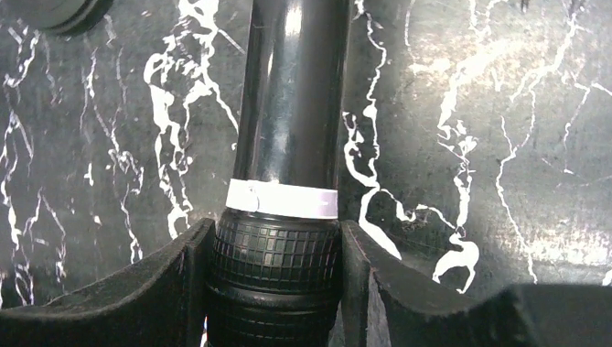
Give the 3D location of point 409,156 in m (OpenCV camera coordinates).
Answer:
(0.055, -0.009, 0.215)

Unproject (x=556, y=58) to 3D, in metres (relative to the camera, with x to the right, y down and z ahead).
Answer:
(0.118, -0.054, 0.189)

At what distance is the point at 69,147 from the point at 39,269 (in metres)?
0.112

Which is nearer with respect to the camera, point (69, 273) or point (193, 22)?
point (193, 22)

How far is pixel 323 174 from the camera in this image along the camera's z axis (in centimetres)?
13.0

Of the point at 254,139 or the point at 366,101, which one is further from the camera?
the point at 366,101

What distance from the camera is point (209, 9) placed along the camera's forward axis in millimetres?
247

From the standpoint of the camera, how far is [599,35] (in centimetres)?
18.2

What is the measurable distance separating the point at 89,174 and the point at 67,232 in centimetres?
5.5

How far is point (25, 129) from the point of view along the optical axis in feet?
1.024

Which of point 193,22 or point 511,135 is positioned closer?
point 511,135

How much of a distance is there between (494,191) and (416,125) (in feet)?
0.169

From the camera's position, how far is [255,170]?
5.02 inches

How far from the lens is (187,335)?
9.8 centimetres

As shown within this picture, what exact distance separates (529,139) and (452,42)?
61mm

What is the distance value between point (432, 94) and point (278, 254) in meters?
0.133

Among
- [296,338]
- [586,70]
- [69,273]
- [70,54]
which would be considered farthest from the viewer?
[69,273]

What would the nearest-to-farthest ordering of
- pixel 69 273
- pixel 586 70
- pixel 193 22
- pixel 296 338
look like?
pixel 296 338
pixel 586 70
pixel 193 22
pixel 69 273

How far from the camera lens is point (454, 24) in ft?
0.662

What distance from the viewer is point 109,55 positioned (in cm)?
27.6

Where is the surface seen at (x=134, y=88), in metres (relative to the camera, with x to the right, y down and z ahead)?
(-0.119, -0.059, 0.272)

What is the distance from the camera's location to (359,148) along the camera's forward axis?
0.734 ft

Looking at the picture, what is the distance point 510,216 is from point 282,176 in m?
0.136
